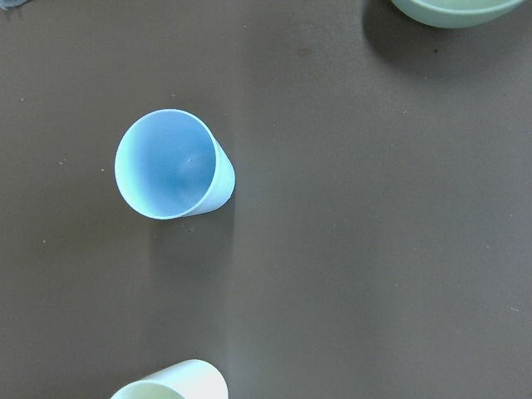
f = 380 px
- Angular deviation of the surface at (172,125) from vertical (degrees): 8°
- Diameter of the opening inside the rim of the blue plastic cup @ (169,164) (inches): 3 inches
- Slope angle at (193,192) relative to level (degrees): 2°
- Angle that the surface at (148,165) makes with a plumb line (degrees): 5°
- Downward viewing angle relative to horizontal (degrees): 78°
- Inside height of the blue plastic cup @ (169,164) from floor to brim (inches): 3 inches
